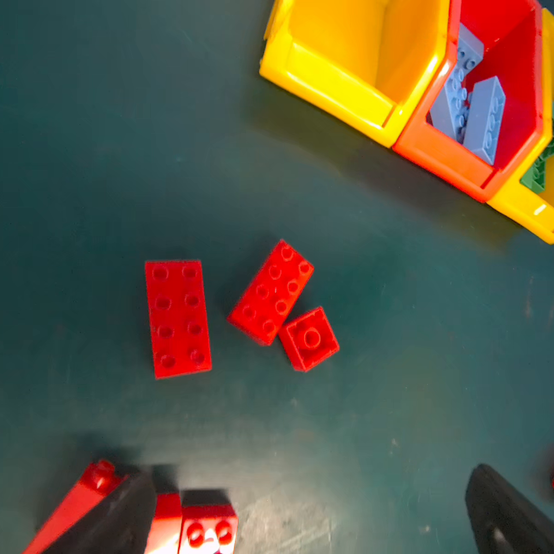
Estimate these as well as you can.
**Please work out how wide the red lego at (259, 314) is. (Unit: centimetres) A rough figure will do.**
3

**how long is the red lego at (259, 314) actually, not in the image
(Unit: centimetres) A rough figure will do.**
6

**Which one's further back, the red lego at (259, 314) or the yellow bin at (355, 54)?**
yellow bin

